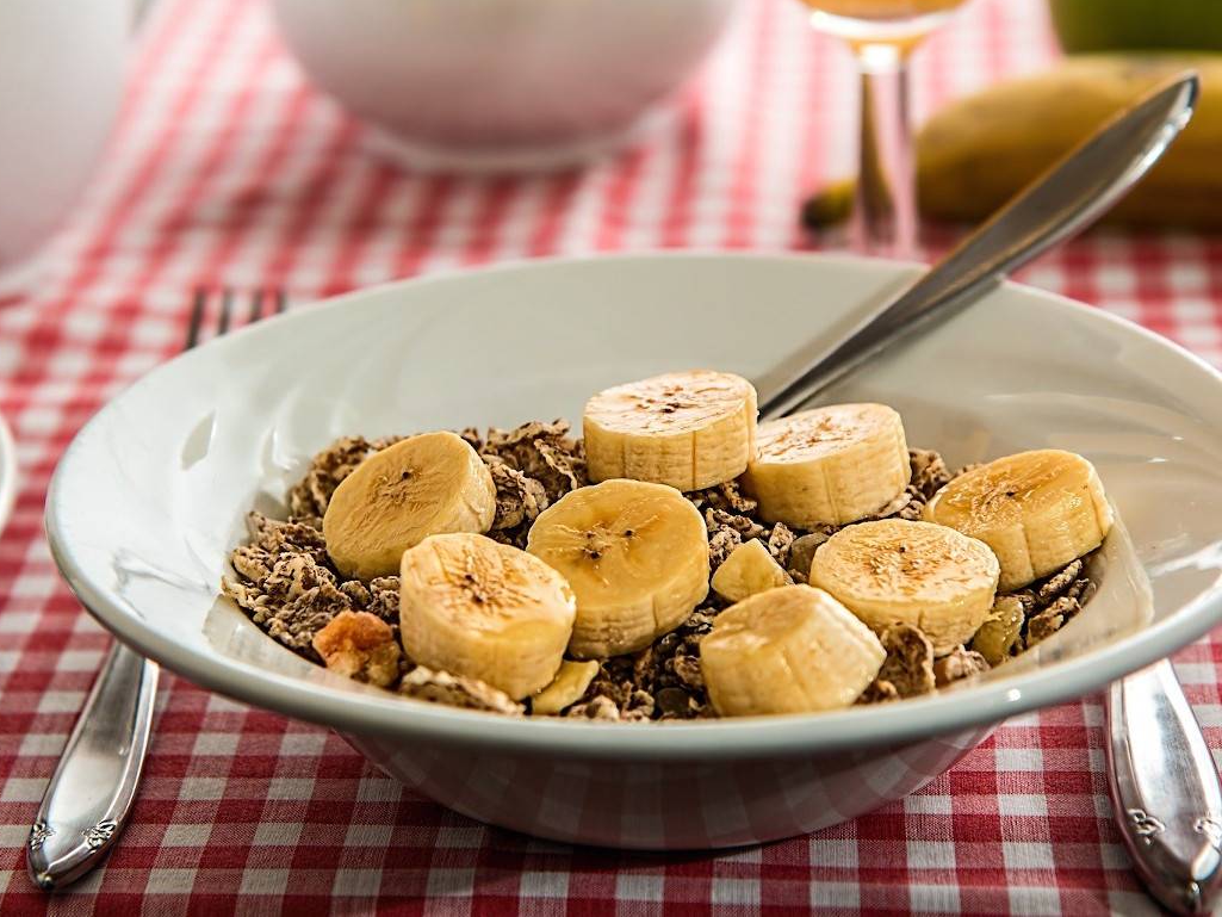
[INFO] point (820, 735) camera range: 14.8 in
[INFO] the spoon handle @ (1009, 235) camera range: 20.6 in
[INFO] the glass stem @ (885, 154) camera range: 24.6 in
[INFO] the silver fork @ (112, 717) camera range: 18.4 in
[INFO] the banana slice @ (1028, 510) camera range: 17.4 in
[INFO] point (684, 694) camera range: 16.5 in
